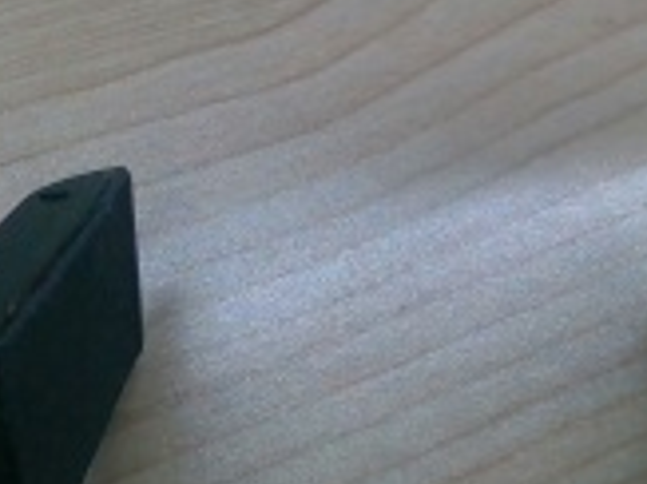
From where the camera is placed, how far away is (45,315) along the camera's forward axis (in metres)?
0.071

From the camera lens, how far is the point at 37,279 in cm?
7.1

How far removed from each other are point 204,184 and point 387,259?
2.7cm

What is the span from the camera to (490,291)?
11.3cm

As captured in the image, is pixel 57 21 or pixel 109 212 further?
pixel 57 21

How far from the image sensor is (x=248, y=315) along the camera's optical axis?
112mm

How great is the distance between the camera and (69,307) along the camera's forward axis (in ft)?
0.249

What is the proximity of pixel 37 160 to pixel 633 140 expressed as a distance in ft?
0.276

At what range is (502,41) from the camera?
0.128 meters

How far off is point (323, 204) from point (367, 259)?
0.010 meters

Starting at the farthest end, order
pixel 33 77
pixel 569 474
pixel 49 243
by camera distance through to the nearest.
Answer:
pixel 33 77, pixel 569 474, pixel 49 243

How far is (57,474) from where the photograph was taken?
0.074 m

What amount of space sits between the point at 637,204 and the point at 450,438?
1.65 inches

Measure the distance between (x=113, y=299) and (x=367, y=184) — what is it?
4.5cm

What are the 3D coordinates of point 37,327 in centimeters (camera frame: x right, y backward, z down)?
(-2.3, -7.0, 0.7)

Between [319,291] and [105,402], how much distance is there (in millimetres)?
36

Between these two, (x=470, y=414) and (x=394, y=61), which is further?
(x=394, y=61)

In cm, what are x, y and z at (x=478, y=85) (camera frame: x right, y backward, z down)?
(2.3, -12.5, -2.3)

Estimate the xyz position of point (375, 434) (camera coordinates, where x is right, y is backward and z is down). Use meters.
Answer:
(0.006, -0.105, 0.023)

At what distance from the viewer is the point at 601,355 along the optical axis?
4.31 inches

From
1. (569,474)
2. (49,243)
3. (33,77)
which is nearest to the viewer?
(49,243)

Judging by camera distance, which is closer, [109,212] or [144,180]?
[109,212]

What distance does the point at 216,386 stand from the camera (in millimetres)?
108
